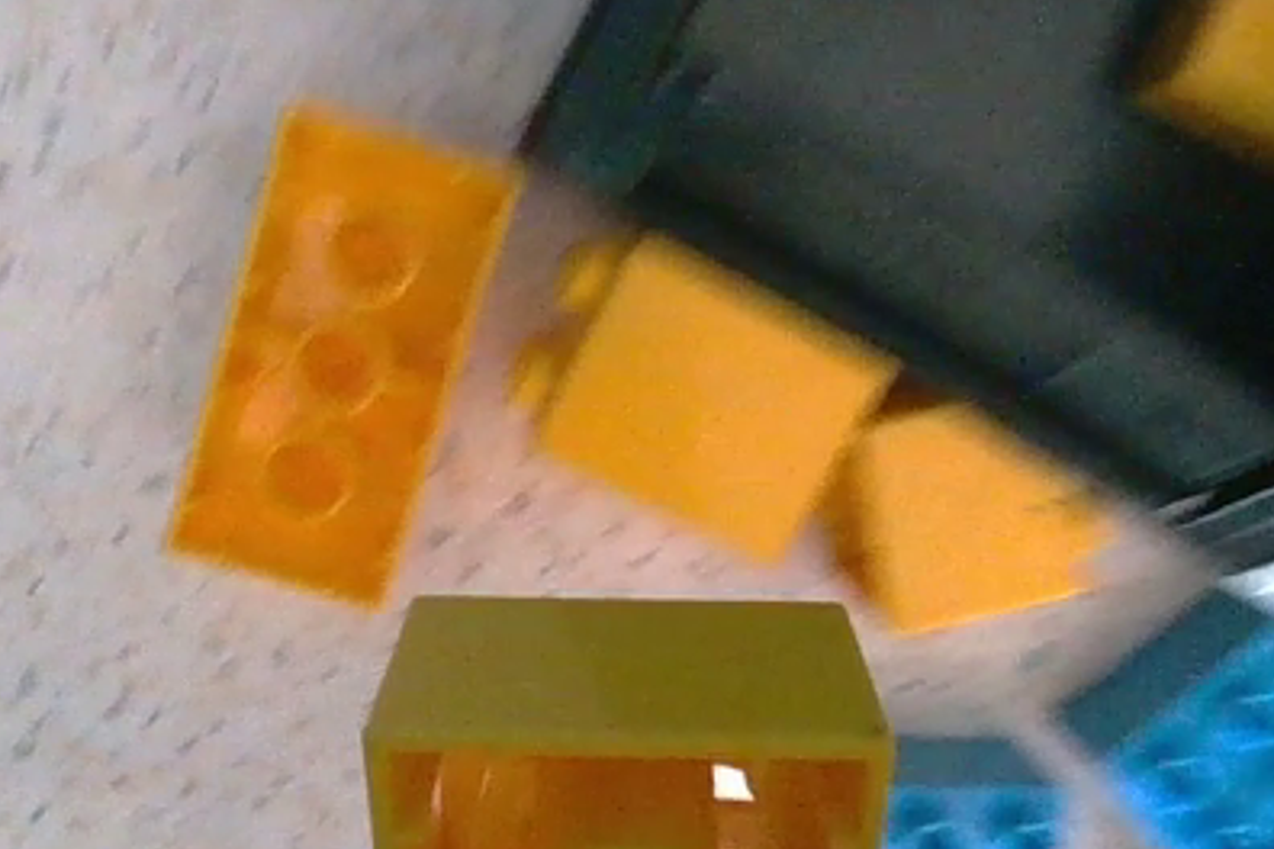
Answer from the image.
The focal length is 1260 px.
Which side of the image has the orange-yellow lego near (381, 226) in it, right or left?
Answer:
left
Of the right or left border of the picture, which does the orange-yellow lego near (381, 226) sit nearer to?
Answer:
left
